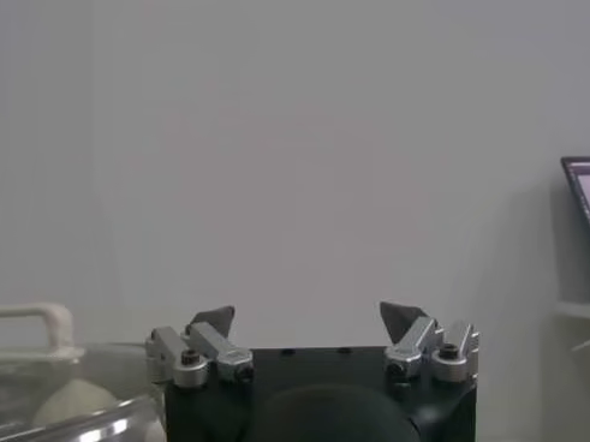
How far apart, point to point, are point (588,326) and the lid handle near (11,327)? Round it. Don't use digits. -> Ninety-one centimetres
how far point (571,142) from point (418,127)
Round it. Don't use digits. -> Twenty-eight centimetres
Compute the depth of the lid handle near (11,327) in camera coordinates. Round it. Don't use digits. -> Sixty-three centimetres
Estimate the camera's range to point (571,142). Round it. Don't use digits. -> Seventy centimetres
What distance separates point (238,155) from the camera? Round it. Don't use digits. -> Sixty-seven centimetres
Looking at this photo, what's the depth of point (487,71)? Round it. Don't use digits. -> Seventy centimetres
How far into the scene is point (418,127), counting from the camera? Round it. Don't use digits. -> Sixty-eight centimetres
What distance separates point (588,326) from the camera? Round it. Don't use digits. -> Fifty-nine centimetres
